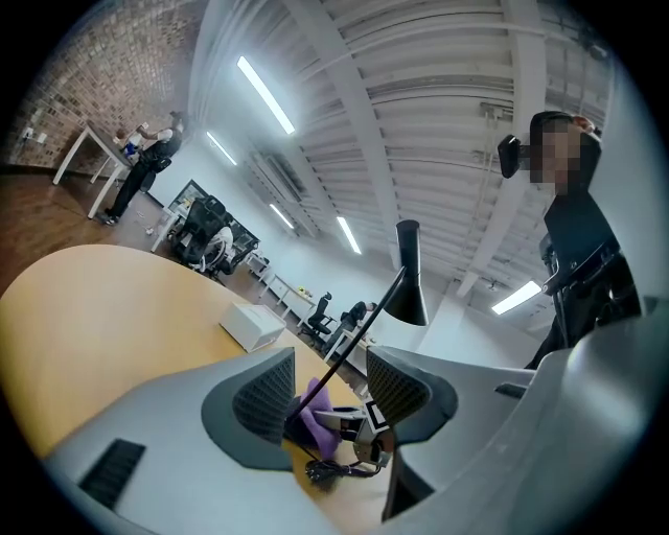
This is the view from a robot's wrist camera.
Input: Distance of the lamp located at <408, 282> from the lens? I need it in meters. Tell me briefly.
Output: Approximately 0.35 m.
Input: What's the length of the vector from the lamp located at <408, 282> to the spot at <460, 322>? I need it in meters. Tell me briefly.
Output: Estimated: 3.57 m.
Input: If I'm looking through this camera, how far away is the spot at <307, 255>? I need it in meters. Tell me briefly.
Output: 5.03 m, roughly.
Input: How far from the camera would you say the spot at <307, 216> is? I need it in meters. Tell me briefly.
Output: Roughly 4.86 m from the viewpoint.
